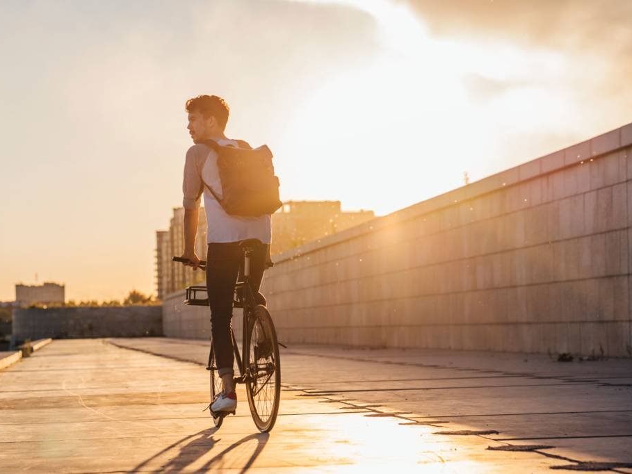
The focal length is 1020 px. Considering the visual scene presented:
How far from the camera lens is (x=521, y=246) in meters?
15.2

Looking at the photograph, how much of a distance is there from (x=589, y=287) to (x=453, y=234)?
4551 mm

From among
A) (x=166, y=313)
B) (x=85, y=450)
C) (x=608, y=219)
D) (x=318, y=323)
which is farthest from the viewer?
(x=166, y=313)

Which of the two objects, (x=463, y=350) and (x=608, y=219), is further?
(x=463, y=350)

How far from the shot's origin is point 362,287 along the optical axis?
23.2 meters

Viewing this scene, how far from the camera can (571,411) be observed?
6.32 meters

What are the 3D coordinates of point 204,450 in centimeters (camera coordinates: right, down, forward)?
(-55, 105, 502)

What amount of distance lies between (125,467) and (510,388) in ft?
14.8

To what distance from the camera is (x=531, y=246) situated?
14900 mm

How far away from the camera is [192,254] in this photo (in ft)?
19.4

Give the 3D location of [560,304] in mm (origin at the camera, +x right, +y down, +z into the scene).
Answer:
(3385, 928, 14103)

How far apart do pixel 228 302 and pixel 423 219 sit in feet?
44.7

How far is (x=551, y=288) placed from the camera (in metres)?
14.3

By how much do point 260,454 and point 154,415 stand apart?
2264 mm

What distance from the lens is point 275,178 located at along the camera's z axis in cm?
579

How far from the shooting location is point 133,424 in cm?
638

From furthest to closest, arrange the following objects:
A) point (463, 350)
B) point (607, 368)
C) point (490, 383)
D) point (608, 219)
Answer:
point (463, 350), point (608, 219), point (607, 368), point (490, 383)

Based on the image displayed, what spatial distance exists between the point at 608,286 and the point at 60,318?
62.0m

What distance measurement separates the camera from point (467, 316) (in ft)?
56.4

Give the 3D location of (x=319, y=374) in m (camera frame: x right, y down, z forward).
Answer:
(0.04, 1.54, 11.45)

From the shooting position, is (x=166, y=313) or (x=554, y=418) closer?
(x=554, y=418)

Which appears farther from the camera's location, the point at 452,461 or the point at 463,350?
the point at 463,350

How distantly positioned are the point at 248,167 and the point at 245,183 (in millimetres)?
100
